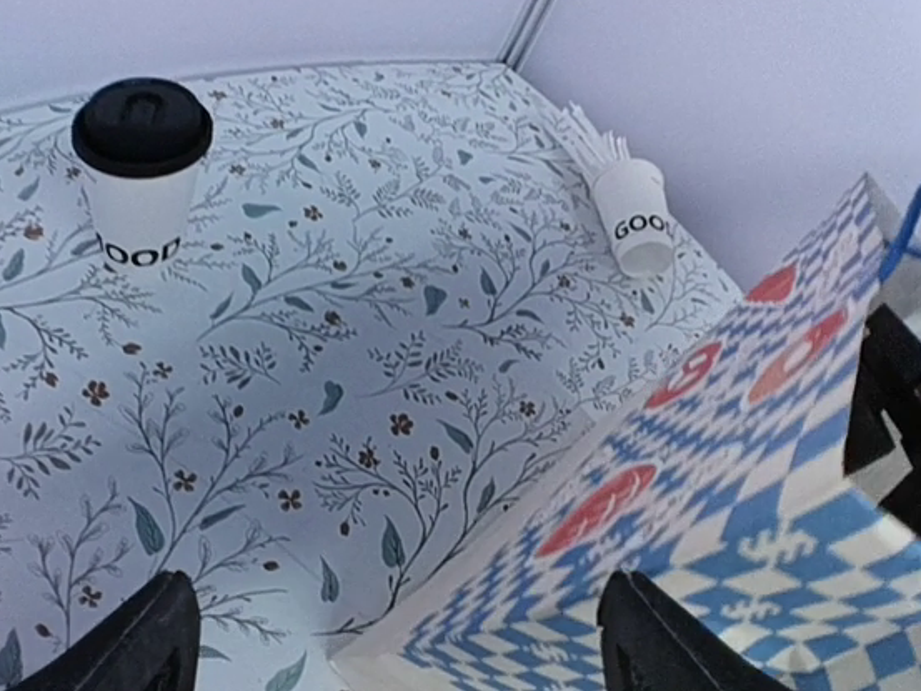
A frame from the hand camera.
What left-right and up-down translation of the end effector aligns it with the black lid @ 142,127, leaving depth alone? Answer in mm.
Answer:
Left: 148 mm; up: 62 mm.
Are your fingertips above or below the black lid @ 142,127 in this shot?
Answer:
Below.
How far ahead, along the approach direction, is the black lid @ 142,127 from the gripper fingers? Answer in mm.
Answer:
249 mm.
